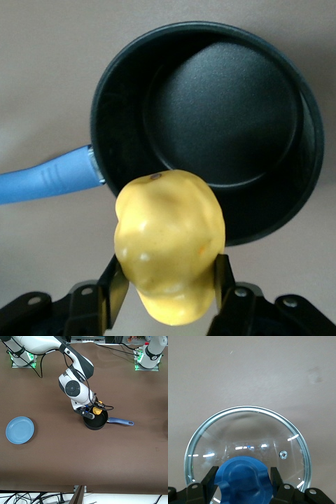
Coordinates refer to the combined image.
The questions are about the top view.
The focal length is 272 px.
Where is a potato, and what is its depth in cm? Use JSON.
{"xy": [169, 244], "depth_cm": 12.9}
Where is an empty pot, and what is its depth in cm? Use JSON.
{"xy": [224, 111], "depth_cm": 25.0}
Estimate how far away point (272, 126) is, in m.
0.24
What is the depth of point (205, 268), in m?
0.14
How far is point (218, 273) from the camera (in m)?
0.13
